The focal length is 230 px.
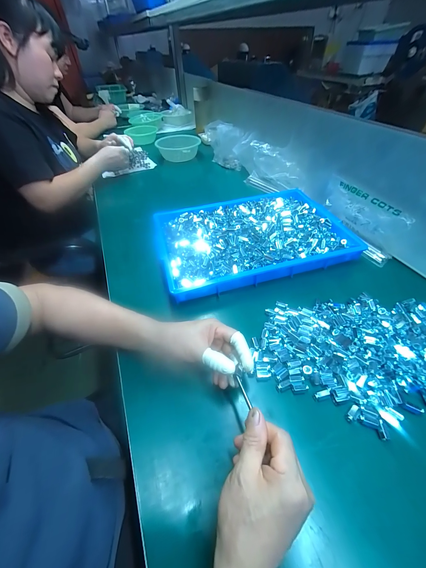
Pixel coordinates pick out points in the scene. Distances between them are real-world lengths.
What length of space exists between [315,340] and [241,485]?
0.766ft

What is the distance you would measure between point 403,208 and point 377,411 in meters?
0.397

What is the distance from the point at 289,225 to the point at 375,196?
0.603 feet

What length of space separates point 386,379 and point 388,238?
1.056 feet

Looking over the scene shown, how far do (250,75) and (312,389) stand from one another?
119.7 centimetres

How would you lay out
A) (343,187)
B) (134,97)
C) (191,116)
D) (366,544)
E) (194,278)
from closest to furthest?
(366,544), (194,278), (343,187), (191,116), (134,97)

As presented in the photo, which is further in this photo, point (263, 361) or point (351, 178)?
point (351, 178)

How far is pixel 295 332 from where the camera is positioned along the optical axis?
383 millimetres

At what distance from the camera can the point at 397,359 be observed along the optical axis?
338mm

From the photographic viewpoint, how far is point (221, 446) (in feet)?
0.956

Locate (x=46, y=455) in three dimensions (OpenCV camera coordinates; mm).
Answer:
(-202, 208, 278)

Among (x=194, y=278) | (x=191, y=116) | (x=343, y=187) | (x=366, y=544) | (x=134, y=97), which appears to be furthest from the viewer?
(x=134, y=97)

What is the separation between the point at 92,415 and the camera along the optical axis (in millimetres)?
408

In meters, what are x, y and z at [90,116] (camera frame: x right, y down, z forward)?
(-0.730, -1.003, 1.371)

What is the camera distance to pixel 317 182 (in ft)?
2.132

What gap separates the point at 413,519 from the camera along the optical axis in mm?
249

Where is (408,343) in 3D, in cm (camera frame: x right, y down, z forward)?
(30.3, 9.3, 35.4)

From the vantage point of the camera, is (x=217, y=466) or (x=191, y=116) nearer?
(x=217, y=466)

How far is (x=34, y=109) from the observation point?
0.744 meters

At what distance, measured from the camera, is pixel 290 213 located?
525mm

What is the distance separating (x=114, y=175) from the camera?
890 mm

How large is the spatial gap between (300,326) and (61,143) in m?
0.949
